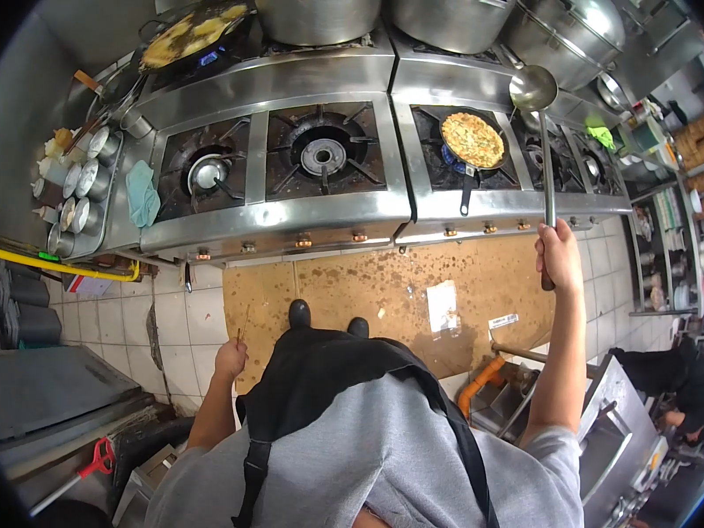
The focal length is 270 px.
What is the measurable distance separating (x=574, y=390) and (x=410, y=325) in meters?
1.078

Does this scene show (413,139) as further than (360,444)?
Yes

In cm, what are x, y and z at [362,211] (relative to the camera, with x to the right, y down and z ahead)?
(2.6, -12.8, 65.1)

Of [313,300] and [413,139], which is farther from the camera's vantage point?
[313,300]

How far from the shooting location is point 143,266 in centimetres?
124.7

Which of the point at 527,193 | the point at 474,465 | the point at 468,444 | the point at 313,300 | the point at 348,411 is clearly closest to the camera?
the point at 474,465

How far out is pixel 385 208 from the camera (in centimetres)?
64.5

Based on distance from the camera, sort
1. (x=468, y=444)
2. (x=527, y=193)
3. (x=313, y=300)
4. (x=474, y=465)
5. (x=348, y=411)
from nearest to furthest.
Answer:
(x=474, y=465) < (x=468, y=444) < (x=348, y=411) < (x=527, y=193) < (x=313, y=300)

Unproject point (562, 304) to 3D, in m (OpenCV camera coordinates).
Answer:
(0.305, 0.059, 0.304)

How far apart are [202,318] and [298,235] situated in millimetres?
918

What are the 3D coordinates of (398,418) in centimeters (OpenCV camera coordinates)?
(4.5, 15.5, 23.6)

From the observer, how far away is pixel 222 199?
2.039 ft

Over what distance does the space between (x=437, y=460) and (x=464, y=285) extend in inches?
50.78

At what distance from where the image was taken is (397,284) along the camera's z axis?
4.427ft

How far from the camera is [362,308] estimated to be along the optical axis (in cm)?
133.6

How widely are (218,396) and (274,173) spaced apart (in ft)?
1.748

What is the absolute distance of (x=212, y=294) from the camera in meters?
1.328

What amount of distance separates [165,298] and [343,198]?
130.9cm

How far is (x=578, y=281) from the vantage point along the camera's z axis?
11.42 inches

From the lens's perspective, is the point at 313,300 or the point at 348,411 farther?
the point at 313,300

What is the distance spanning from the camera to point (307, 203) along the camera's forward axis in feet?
2.106

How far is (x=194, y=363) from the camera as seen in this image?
1271 millimetres

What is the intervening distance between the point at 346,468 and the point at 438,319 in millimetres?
1251
